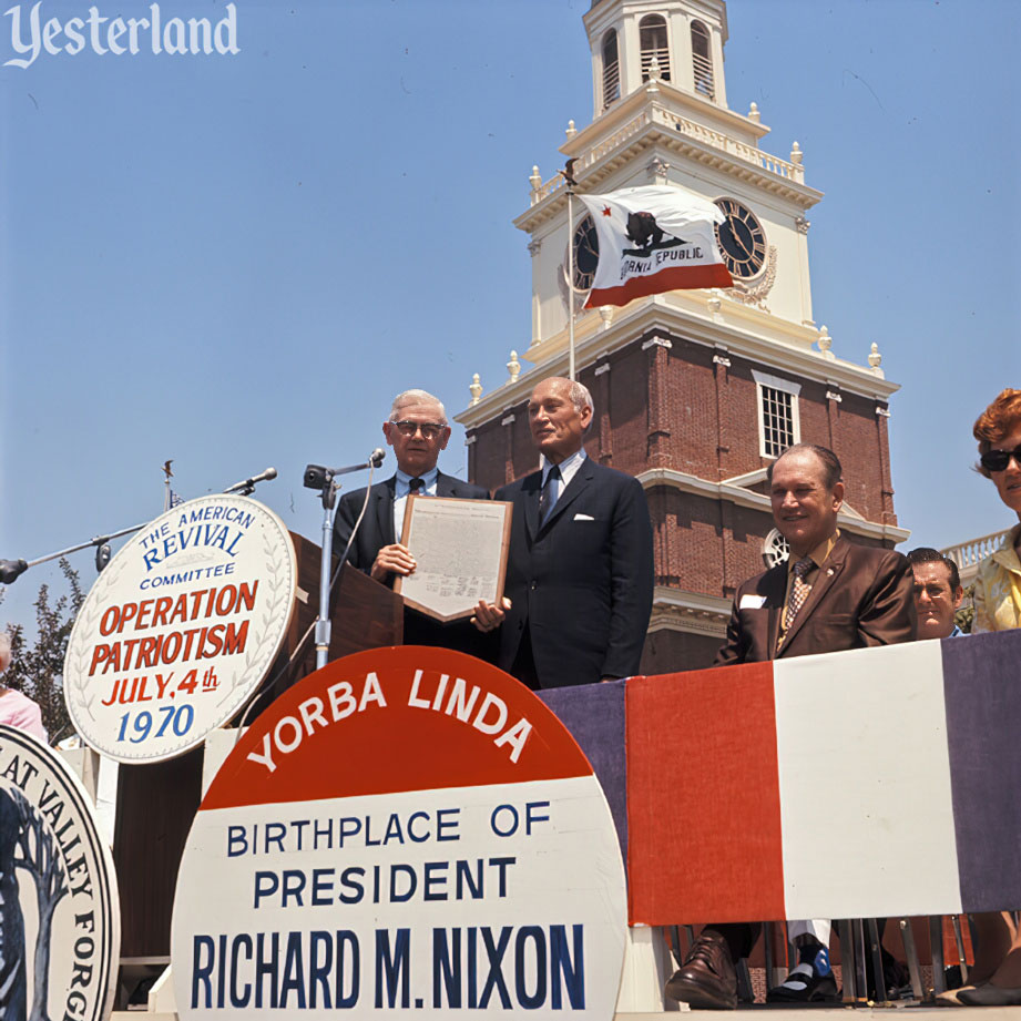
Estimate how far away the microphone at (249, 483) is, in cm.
726.2
